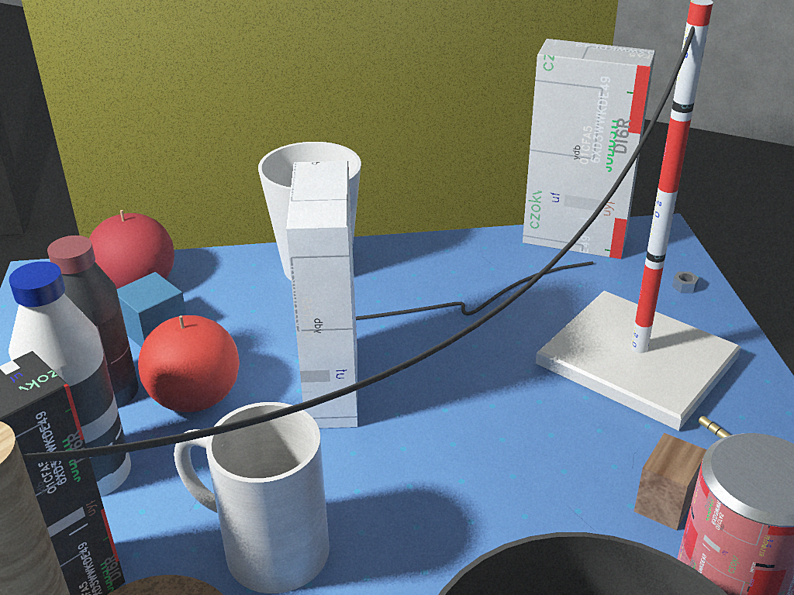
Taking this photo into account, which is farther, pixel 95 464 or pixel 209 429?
pixel 95 464

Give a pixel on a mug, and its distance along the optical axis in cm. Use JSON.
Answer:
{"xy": [268, 510], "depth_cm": 53.7}

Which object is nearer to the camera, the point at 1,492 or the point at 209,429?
the point at 1,492

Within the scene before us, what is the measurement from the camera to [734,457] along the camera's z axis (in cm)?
50.3

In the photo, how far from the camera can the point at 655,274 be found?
2.291ft

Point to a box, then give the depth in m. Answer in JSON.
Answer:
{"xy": [324, 288], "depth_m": 0.624}

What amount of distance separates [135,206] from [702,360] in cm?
74.9

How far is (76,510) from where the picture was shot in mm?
533

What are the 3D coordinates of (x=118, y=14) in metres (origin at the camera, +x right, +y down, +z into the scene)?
(-0.311, -0.317, 1.049)

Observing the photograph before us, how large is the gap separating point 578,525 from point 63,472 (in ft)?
1.071

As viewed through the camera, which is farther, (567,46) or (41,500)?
(567,46)

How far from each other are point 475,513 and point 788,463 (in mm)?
212

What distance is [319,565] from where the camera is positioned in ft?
1.939

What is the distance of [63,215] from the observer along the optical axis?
2582mm

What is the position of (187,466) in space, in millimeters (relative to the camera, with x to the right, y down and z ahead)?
(-133, 108, 597)

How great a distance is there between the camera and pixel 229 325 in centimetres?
80.3

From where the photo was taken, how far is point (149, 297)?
76.6 cm

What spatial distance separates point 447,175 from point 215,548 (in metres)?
0.711

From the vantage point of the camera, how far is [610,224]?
33.85 inches
